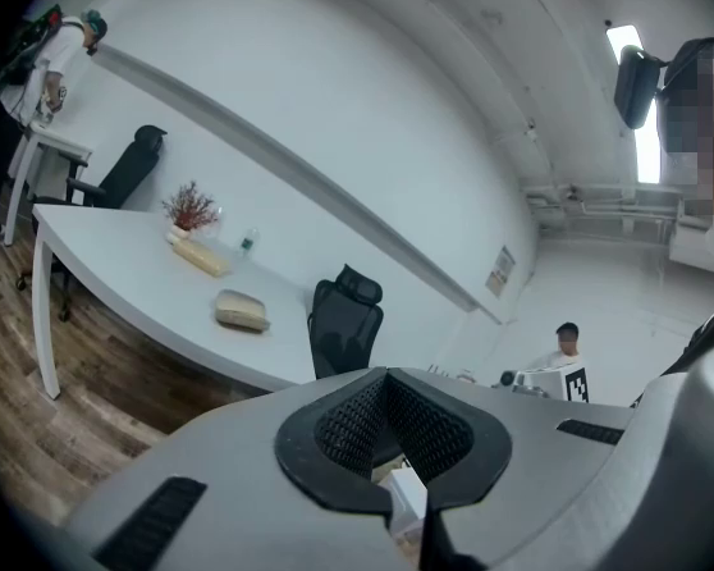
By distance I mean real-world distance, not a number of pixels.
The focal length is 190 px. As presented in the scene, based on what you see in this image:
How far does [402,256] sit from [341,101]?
126.5cm

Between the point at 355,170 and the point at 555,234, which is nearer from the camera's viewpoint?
the point at 355,170

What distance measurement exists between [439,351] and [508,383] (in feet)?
7.121

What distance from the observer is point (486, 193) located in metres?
1.548

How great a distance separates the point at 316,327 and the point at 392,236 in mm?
943

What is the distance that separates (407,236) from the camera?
4.568ft

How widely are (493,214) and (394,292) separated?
1.344 meters

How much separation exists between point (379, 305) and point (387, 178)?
101.4 centimetres

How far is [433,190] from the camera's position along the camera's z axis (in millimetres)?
1360

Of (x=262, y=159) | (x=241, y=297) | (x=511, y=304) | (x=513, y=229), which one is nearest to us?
(x=241, y=297)

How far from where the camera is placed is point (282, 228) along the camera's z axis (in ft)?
4.120

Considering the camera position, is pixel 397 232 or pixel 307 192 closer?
pixel 307 192

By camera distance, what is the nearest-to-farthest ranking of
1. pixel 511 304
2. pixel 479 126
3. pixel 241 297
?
pixel 241 297
pixel 479 126
pixel 511 304

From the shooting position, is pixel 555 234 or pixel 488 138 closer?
pixel 488 138

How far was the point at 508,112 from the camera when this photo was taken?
1064 mm

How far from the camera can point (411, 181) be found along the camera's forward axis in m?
1.287

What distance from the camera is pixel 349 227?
1399mm

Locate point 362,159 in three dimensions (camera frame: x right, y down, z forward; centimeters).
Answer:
(2.1, -84.0, 114.5)

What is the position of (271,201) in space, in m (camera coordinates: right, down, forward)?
(-0.575, -0.546, 1.186)

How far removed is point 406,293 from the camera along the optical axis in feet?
5.622

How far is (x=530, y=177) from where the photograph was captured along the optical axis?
1.532 meters

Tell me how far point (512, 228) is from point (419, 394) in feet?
8.518

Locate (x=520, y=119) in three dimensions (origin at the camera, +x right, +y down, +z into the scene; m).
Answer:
(1.475, -1.555, 1.050)
